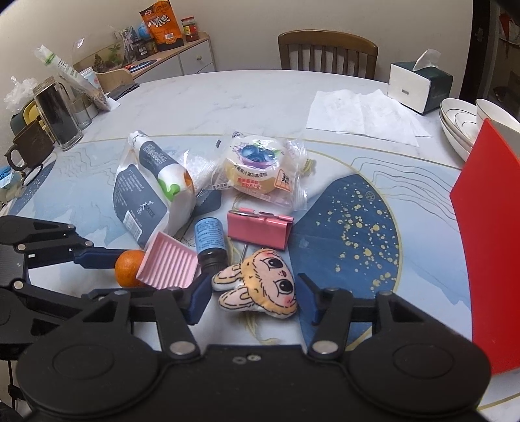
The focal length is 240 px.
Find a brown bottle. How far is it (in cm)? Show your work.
Position in the image: (210, 240)
Edge pixels: (196, 249), (225, 244)
Apparent size = √((225 − 196)² + (249 − 244)²) = 29 px
True size ≈ 2.3 cm
Distance from the camera = focal length × true size / apparent size = 240 × 2.3 / 29 = 19.0 cm
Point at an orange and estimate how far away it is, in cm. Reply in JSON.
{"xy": [128, 268], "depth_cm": 16.3}
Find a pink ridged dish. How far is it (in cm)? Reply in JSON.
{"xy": [169, 263], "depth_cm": 16.8}
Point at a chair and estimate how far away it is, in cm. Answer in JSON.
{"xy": [328, 38], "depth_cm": 78.9}
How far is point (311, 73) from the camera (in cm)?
45.8
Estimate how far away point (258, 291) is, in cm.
13.7
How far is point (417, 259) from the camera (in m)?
0.177
